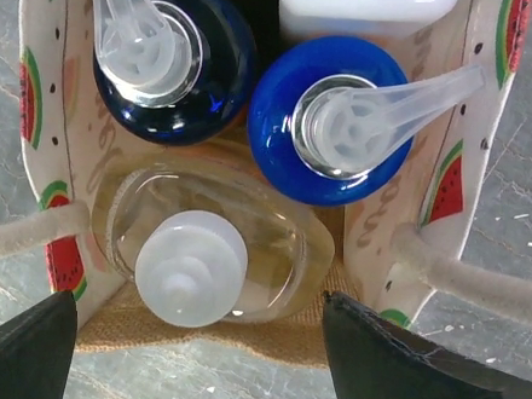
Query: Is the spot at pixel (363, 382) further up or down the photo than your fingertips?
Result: down
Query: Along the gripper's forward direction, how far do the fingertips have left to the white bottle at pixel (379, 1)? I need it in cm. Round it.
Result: roughly 4 cm
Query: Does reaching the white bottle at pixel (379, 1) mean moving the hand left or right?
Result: right
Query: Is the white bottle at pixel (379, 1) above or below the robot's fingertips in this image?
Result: above
